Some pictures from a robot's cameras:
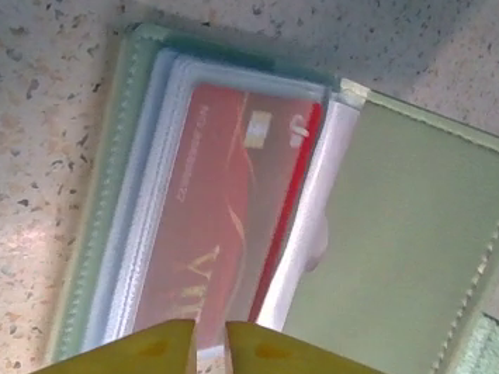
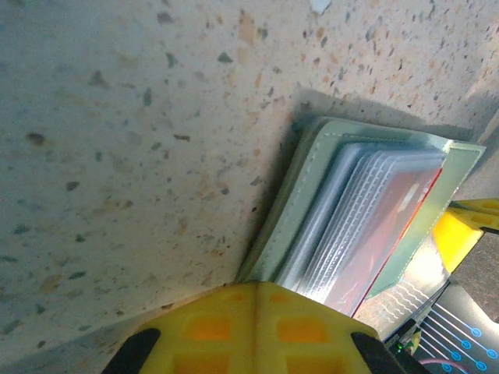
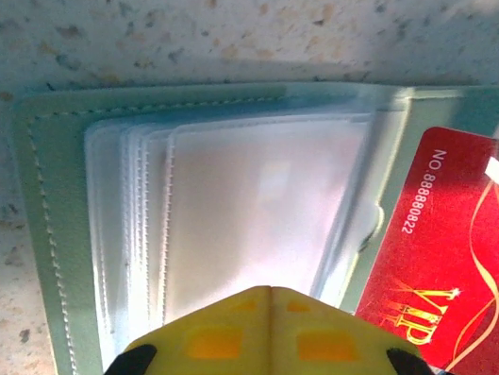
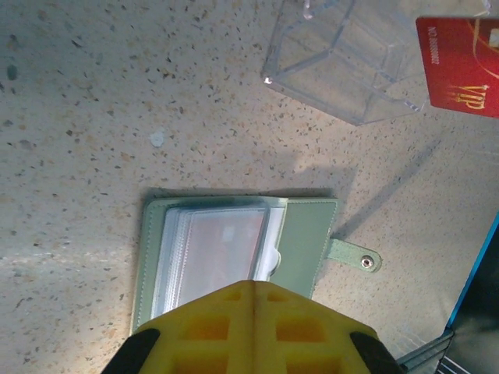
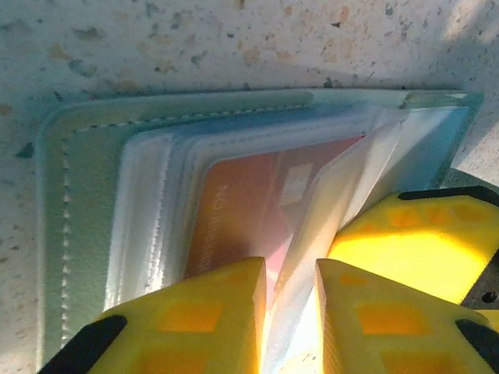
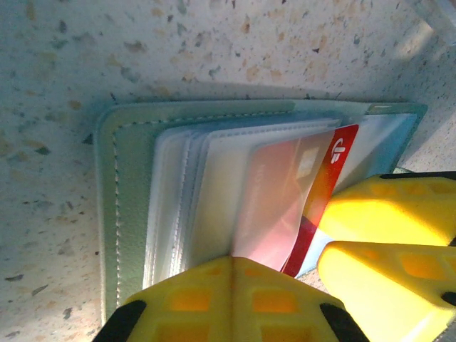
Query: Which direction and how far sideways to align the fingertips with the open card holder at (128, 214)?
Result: Left by 2.4 cm.
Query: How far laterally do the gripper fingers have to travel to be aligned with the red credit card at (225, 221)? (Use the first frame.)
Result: Right by 0.4 cm.
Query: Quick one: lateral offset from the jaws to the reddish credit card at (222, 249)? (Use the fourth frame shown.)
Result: Left by 2.0 cm.
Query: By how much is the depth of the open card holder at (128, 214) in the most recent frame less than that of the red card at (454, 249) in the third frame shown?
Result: 3.9 cm.
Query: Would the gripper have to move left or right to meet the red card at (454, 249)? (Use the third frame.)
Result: Right.
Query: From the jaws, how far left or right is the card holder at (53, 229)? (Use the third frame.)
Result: Left by 4.6 cm.
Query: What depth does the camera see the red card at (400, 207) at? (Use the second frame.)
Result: Approximately 10.6 cm.
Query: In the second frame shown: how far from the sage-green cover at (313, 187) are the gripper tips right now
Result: Approximately 3.9 cm.
